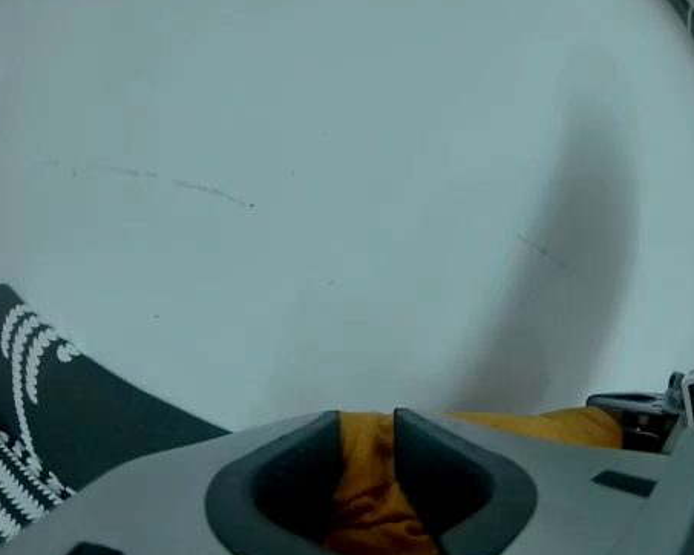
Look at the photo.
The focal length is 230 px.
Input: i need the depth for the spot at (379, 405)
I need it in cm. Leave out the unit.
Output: 26.7
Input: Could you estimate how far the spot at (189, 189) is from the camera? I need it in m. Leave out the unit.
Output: 0.234
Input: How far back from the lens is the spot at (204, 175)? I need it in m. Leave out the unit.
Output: 0.232
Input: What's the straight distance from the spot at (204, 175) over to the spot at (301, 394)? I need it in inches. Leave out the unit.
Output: 11.0
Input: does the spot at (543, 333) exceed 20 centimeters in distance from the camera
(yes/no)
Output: yes
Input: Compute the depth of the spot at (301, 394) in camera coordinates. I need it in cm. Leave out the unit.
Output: 26.6
